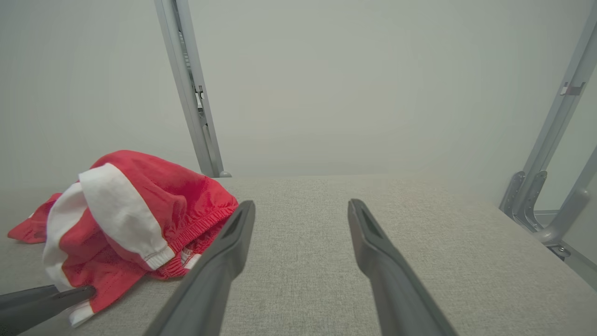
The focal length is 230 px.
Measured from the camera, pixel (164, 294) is 20.7 centimetres away.
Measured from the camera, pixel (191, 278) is 6.6 centimetres away.
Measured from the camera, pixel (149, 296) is 20.5 centimetres away.
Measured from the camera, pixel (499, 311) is 18.4 centimetres away.
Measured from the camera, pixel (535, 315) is 17.8 centimetres away.
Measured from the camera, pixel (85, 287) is 18.5 centimetres away.
